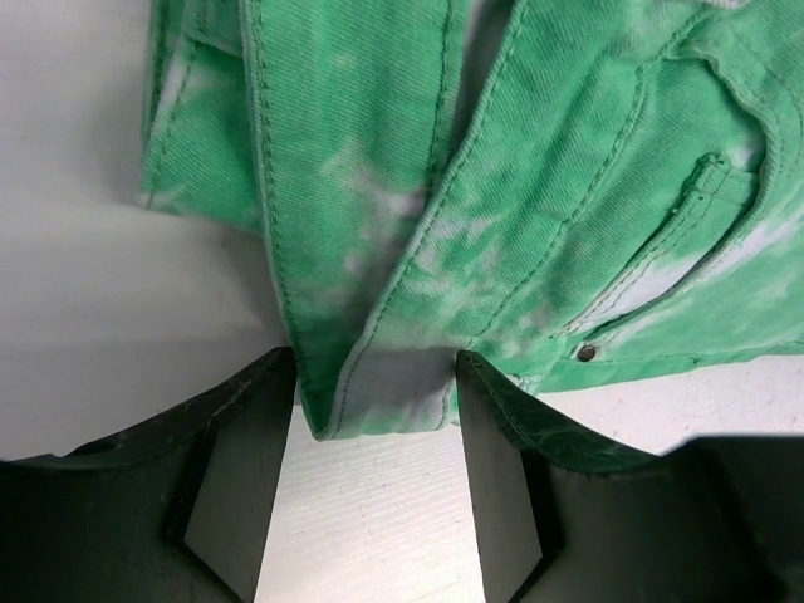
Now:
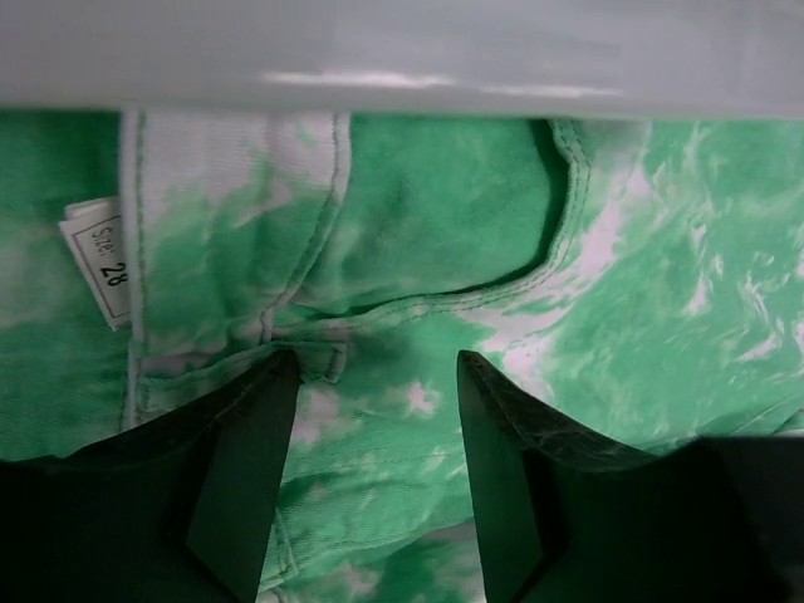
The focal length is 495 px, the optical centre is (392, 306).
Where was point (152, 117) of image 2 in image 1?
out of view
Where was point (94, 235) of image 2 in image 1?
out of view
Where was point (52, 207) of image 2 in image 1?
out of view
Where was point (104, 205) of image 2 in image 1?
out of view
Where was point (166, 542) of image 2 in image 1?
on the gripper
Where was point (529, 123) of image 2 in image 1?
out of view
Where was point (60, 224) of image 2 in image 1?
out of view
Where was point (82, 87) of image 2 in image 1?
out of view
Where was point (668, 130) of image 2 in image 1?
out of view
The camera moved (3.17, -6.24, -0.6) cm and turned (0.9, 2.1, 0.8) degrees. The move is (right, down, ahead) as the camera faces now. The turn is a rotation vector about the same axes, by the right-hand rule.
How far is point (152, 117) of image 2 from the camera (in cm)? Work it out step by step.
In image 1: out of view, so can't triangulate
Depth by eye ~ 11.1 cm
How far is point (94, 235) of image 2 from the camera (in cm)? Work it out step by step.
In image 1: out of view, so can't triangulate
Depth by eye ~ 11.3 cm
